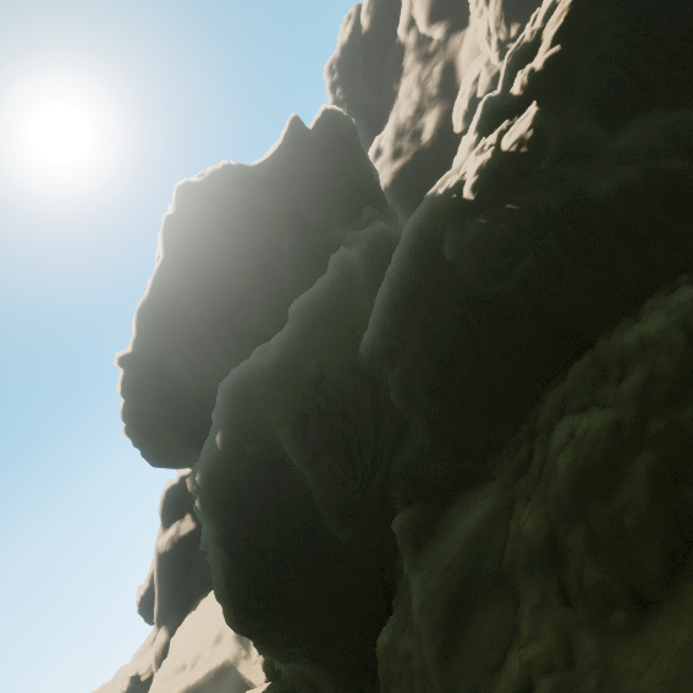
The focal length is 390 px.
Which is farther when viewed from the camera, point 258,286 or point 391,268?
point 258,286

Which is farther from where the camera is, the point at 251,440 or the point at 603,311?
the point at 251,440

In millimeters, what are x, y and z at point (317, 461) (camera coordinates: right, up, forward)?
(-1648, -6170, 21213)

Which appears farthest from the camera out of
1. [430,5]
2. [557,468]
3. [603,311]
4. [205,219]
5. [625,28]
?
[430,5]

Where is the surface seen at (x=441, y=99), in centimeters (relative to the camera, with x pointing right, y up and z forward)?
(1790, 4703, 7418)

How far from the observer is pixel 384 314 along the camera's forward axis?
790 inches

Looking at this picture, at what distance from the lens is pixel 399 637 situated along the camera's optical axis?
16.2 metres

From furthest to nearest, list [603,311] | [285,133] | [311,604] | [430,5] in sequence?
1. [430,5]
2. [285,133]
3. [311,604]
4. [603,311]

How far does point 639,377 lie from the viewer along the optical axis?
12099 mm

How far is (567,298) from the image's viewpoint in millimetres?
16143

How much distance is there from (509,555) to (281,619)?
14.5 meters

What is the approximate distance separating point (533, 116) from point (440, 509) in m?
17.7

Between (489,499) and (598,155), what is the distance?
49.3 ft

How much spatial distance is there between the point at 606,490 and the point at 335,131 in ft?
157

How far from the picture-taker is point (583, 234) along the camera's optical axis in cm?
1503

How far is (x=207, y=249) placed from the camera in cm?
3873

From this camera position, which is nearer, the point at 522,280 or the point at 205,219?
the point at 522,280

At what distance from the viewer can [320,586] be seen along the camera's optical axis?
22.8 metres

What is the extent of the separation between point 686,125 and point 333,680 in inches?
1230

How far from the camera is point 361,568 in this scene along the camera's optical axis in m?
23.7

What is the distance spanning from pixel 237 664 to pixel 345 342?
7149 centimetres

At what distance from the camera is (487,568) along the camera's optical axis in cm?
1473

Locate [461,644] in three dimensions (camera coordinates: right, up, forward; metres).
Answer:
(3.83, -10.04, 13.60)
